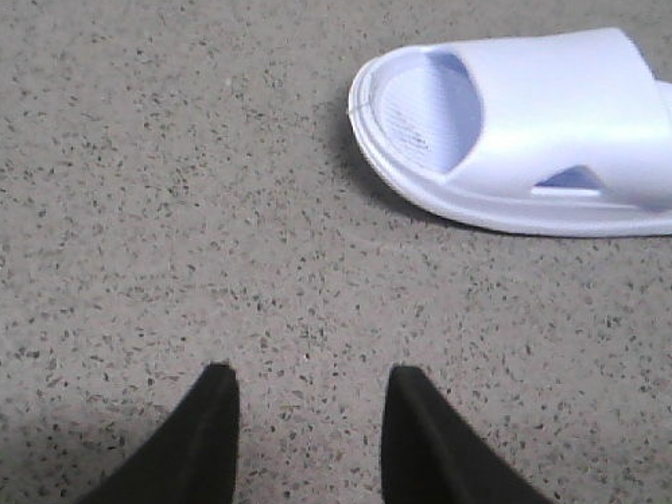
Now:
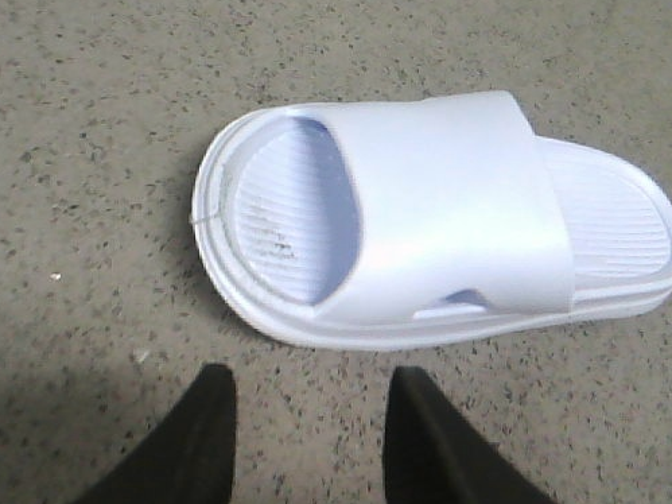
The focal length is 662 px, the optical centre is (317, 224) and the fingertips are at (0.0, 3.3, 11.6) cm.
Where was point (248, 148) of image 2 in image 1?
[391, 70]
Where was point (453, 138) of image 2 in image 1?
[565, 55]
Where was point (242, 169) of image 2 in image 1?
[386, 83]
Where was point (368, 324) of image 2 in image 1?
[490, 193]
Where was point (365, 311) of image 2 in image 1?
[486, 176]
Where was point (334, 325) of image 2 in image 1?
[461, 191]
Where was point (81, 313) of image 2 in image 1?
[267, 180]
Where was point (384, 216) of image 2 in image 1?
[502, 108]
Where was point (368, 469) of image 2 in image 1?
[495, 315]
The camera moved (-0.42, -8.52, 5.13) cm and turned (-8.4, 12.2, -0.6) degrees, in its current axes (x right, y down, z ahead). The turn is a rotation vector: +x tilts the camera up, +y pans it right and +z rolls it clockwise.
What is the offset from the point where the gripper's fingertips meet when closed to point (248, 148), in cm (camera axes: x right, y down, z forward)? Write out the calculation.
Match in image 1: (391, 70)
Lens distortion: small
With the camera's turn undone = (391, 70) rotated by (8.4, -12.2, 0.6) degrees = (252, -37)
Parallax in y = -37 − 148 = -185 px
Pixels from centre = -37 − 224 = -261 px
Depth = (focal length × move down − pixels from centre × move ahead) ÷ parallax = (662 × (-8.52) − (-261) × 5.13) ÷ (-185) = (-5640.24 − (-1338.93)) ÷ (-185) = -4301.31 ÷ (-185) = 23.3 cm
Right of the camera = (x − centre x) × depth ÷ focal length = (248 − 317) × 23.3 ÷ 662 = -2.4 cm
Down from the camera = (y − centre y) × depth ÷ focal length = (148 − 224) × 23.3 ÷ 662 = -2.7 cm
From the fingertips = (right, down, depth) − fingertips = (-2.4, -2.7, 23.3) − (0.0, 3.3, 11.6) = (-2.4, -6.0, 11.7) cm
Between the fingers? no
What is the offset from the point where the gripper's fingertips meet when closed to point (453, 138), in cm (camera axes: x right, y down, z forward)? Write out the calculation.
Match in image 1: (565, 55)
Lens distortion: small
With the camera's turn undone = (565, 55) rotated by (8.4, -12.2, 0.6) degrees = (424, -39)
Parallax in y = -39 − 138 = -177 px
Pixels from centre = -39 − 224 = -263 px
Depth = (focal length × move down − pixels from centre × move ahead) ÷ parallax = (662 × (-8.52) − (-263) × 5.13) ÷ (-177) = (-5640.24 − (-1349.19)) ÷ (-177) = -4291.05 ÷ (-177) = 24.2 cm
Right of the camera = (x − centre x) × depth ÷ focal length = (453 − 317) × 24.2 ÷ 662 = 5.0 cm
Down from the camera = (y − centre y) × depth ÷ focal length = (138 − 224) × 24.2 ÷ 662 = -3.1 cm
From the fingertips = (right, down, depth) − fingertips = (5.0, -3.1, 24.2) − (0.0, 3.3, 11.6) = (5.0, -6.4, 12.6) cm
Between the fingers? no
